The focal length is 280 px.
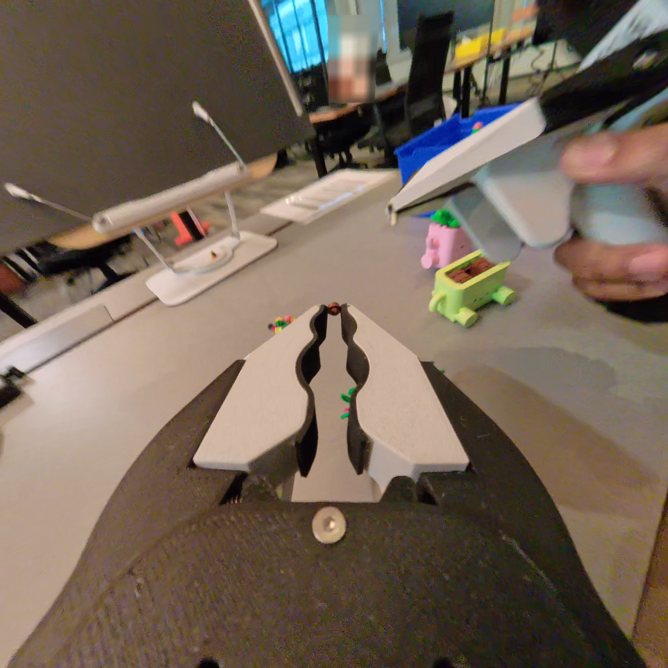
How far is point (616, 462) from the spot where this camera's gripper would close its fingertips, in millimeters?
192

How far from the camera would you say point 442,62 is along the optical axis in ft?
6.15

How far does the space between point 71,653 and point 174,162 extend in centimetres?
47.3

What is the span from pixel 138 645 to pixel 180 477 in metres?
0.03

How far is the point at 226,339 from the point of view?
1.143 feet

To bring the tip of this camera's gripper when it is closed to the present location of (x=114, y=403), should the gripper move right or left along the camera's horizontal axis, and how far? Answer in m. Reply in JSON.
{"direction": "left", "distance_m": 0.242}

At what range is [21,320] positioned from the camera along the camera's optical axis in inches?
58.76

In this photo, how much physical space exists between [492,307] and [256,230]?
511 mm

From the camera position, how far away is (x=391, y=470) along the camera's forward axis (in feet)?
0.22

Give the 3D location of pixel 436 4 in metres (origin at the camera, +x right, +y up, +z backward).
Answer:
(1.611, 5.176, -4.405)

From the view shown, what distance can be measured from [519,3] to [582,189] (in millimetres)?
7630

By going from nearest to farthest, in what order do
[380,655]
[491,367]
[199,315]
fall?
[380,655], [491,367], [199,315]

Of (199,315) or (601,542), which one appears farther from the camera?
(199,315)

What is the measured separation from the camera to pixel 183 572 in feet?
0.15

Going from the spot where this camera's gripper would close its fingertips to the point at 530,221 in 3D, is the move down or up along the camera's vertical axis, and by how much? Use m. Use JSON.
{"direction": "up", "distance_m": 0.037}

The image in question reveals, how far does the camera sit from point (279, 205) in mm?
718

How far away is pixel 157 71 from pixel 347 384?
0.46m

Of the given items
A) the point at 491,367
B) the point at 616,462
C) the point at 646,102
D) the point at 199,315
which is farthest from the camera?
the point at 199,315

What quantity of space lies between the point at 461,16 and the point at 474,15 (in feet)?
0.65

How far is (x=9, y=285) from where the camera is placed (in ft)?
9.54

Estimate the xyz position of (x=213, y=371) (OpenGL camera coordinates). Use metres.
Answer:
(-0.133, -0.041, -0.310)

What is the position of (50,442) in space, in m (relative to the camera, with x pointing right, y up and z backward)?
(-0.289, -0.111, -0.286)

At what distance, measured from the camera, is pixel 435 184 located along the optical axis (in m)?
0.13

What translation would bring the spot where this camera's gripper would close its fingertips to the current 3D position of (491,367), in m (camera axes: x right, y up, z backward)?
(0.131, -0.042, -0.081)

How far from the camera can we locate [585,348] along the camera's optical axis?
0.741ft

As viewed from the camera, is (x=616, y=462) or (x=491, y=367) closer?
(x=616, y=462)

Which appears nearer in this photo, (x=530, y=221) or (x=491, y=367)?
(x=530, y=221)
